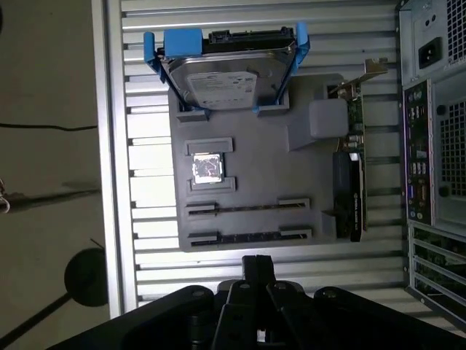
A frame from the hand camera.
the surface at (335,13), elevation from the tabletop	0 centimetres
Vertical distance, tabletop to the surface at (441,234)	7 centimetres
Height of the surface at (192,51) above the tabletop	16 centimetres
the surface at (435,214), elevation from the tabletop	6 centimetres
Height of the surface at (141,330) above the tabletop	28 centimetres
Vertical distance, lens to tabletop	36 centimetres
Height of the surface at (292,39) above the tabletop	16 centimetres
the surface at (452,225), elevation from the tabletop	8 centimetres
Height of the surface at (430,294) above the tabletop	4 centimetres
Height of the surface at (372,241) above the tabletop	0 centimetres
